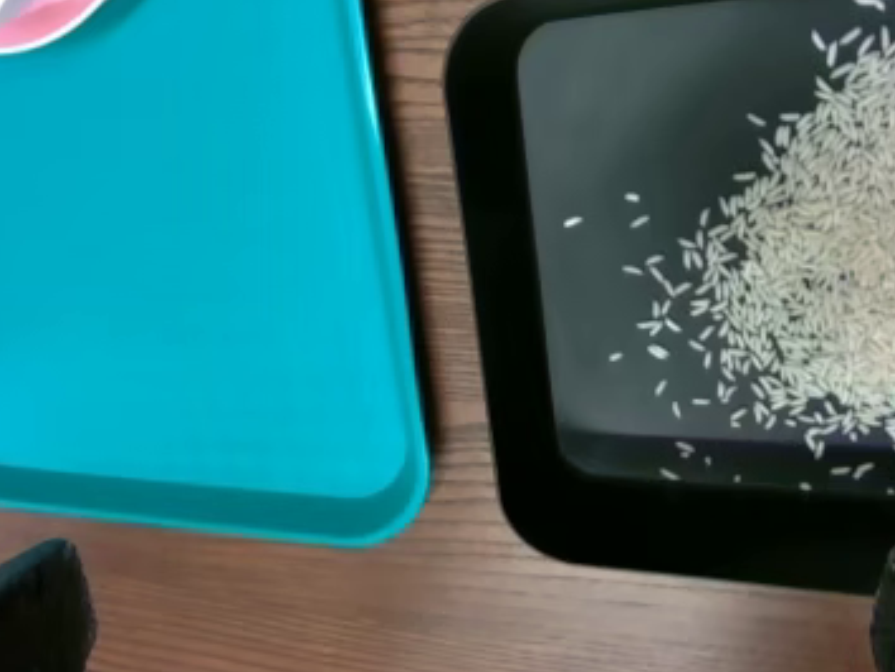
[request] Left or right of the gripper: the black tray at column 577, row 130? Reply in plain English.
[reply] With the gripper as reference, the black tray sits to the right.
[request] Forward gap along the approach axis between gripper tips and the black tray (inches)? A rough figure will do. Reply in plain English.
[reply] The black tray lies ahead of the gripper tips, along the gripper axis, by 8 in.
